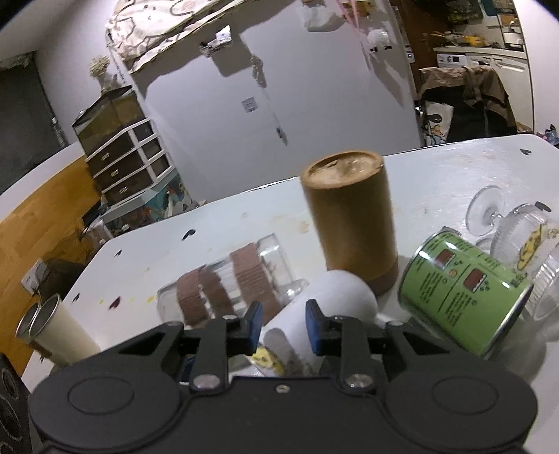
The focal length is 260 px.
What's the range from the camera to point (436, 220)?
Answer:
Its depth is about 28.3 centimeters.
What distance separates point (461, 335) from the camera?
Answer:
It's roughly 12.6 centimeters from the lens.
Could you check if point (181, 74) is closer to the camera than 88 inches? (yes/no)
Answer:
yes
